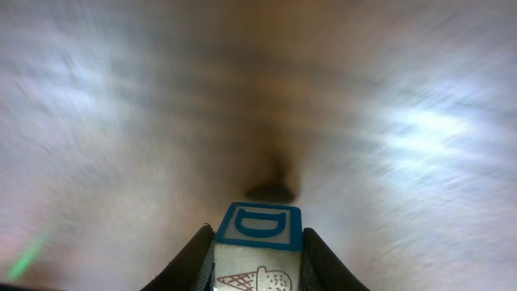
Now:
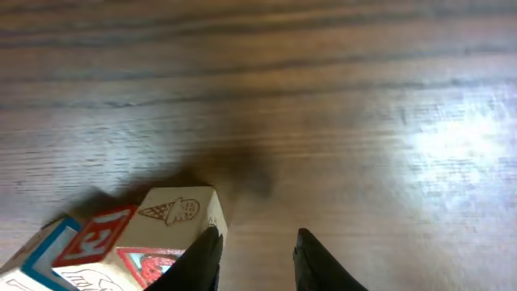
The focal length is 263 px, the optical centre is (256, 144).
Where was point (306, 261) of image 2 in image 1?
on the gripper
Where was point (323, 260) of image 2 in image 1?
on the gripper
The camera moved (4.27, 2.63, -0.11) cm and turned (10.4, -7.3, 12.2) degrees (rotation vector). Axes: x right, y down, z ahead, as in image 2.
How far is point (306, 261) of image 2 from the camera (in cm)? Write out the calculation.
Same point in image 1: it moves with the camera, so can't triangulate
Estimated depth ≈ 7.5 cm
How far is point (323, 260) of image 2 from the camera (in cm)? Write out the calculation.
Same point in image 1: it moves with the camera, so can't triangulate
Estimated depth ≈ 6.8 cm
